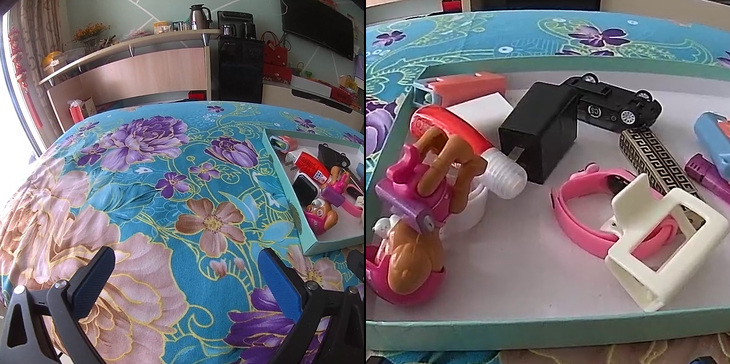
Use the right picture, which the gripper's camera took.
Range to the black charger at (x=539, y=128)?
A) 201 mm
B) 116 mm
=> A
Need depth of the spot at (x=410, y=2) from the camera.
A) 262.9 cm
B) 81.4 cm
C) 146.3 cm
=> C
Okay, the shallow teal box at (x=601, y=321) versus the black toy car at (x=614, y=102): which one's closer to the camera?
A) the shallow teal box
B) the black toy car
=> A
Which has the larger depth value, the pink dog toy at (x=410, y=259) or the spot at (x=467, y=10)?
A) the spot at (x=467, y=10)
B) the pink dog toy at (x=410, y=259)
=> A
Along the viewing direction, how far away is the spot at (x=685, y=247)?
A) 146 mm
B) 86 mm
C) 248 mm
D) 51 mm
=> A
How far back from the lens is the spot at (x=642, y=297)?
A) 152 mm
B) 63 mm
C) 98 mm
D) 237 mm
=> A
